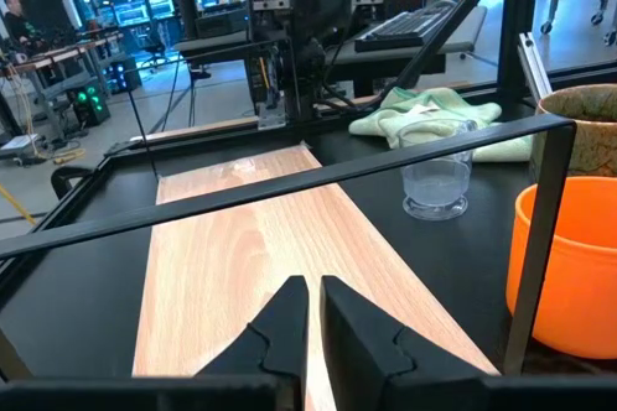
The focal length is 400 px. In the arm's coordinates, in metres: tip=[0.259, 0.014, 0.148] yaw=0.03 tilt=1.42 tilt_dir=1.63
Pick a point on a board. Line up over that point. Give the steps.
Board: pixel (228, 253)
Spot straight below the gripper: below the image
Gap right in the image ≈ -0.072 m
Gap up in the image ≈ 0.205 m
Image right, in the arm's axes = (cos(yaw), sin(yaw)) = (cos(0.03), sin(0.03)) = (1.000, 0.030)
Image up, in the arm's axes = (-sin(yaw), cos(yaw)) = (-0.030, 1.000)
Move = gap right × image right + gap up × image up = -0.072 × (1.000, 0.030) + 0.205 × (-0.030, 1.000) = (-0.078, 0.203) m
Target = tip + move = (0.259, 0.014) + (-0.078, 0.203) = (0.181, 0.217) m
Distance to move = √((-0.078)² + 0.203²) = 0.217 m
Lined up to begin with (within 0.02 m)? 0.217 ≥ 0.02, so no
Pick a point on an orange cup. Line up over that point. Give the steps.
Orange cup: pixel (605, 296)
Spot straight below the gripper: below the image
Gap right in the image ≈ 0.154 m
Gap up in the image ≈ 0.084 m
Image right, in the arm's axes = (cos(yaw), sin(yaw)) = (cos(0.03), sin(0.03)) = (1.000, 0.030)
Image up, in the arm's axes = (-sin(yaw), cos(yaw)) = (-0.030, 1.000)
Move = gap right × image right + gap up × image up = 0.154 × (1.000, 0.030) + 0.084 × (-0.030, 1.000) = (0.151, 0.089) m
Target = tip + move = (0.259, 0.014) + (0.151, 0.089) = (0.410, 0.103) m
Distance to move = √(0.151² + 0.089²) = 0.175 m
Lined up to begin with (within 0.02 m)? 0.175 ≥ 0.02, so no
